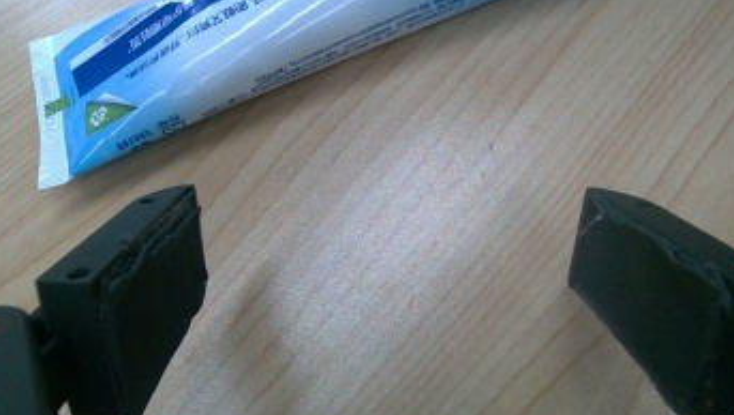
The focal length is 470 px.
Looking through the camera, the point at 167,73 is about 5 in away.
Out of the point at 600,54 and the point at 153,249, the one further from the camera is the point at 600,54.
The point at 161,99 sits 5 in from the camera.
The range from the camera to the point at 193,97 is 5 in.
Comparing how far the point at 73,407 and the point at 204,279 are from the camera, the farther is the point at 204,279.
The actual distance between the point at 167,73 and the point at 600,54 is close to 5 in.
